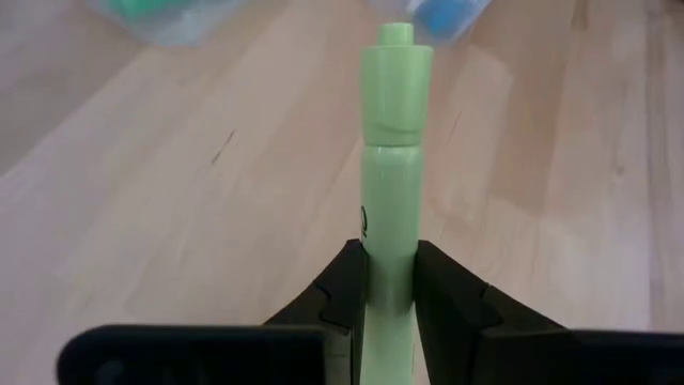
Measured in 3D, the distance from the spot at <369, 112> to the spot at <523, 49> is 298mm.
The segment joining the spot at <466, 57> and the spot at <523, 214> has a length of 139mm.
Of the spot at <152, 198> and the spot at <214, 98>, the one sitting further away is the spot at <214, 98>.
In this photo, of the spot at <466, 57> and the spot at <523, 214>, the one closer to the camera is the spot at <523, 214>.
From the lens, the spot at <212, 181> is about 188mm away.
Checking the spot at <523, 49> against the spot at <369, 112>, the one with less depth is the spot at <369, 112>.
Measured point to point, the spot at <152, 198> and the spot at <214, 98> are 70mm apart.
